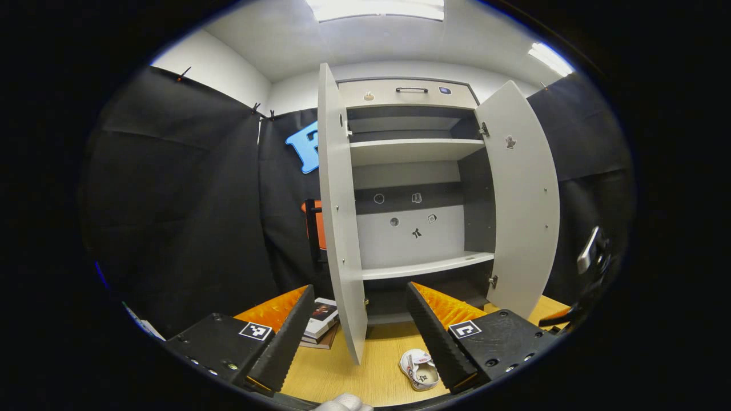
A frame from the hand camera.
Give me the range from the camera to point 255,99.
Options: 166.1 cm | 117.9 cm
117.9 cm
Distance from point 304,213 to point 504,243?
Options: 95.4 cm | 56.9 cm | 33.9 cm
95.4 cm
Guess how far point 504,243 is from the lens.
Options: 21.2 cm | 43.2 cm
43.2 cm
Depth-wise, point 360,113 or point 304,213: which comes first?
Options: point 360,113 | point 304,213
point 360,113
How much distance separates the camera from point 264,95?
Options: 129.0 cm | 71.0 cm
129.0 cm
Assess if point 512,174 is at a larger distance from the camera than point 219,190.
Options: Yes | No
No
